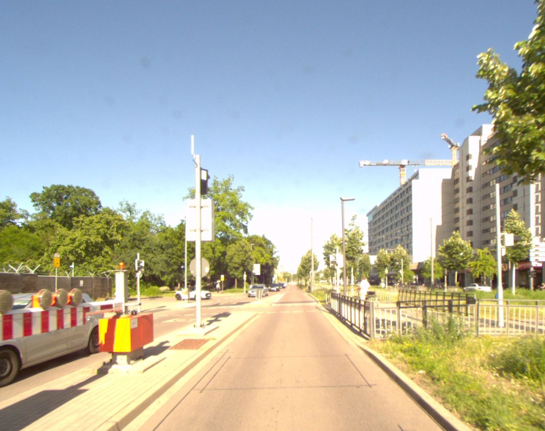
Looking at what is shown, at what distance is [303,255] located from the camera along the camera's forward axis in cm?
7019

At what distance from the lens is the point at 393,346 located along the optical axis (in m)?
7.09

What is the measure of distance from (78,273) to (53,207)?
5795 centimetres

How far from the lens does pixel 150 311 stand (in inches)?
826

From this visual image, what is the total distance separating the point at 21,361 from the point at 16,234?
35.8 meters

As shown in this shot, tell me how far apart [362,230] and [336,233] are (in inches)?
360

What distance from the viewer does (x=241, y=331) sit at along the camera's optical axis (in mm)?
10933

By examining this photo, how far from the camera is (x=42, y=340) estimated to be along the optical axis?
148 inches

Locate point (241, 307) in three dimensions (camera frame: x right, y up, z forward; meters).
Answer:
(-1.99, -6.04, 21.41)

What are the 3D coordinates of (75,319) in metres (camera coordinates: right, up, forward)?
(-2.58, -1.37, 4.39)

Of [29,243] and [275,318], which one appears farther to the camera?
[29,243]

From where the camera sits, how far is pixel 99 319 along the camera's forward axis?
493cm

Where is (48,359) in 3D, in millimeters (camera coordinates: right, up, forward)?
(-4168, -2685, 6115)

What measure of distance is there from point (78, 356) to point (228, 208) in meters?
57.2

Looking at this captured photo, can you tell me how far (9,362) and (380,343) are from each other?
7.09 m

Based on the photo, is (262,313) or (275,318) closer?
(275,318)

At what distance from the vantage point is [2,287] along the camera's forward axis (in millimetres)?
13545

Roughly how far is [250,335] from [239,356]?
9.17 ft

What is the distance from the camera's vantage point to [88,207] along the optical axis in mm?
77574

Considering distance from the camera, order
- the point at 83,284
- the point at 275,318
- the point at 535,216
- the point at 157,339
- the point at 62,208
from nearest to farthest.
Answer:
the point at 157,339, the point at 275,318, the point at 83,284, the point at 535,216, the point at 62,208

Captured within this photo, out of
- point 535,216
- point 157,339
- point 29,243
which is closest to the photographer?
point 157,339

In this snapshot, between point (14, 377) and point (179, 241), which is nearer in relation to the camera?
point (14, 377)

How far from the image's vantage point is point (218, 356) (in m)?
7.21
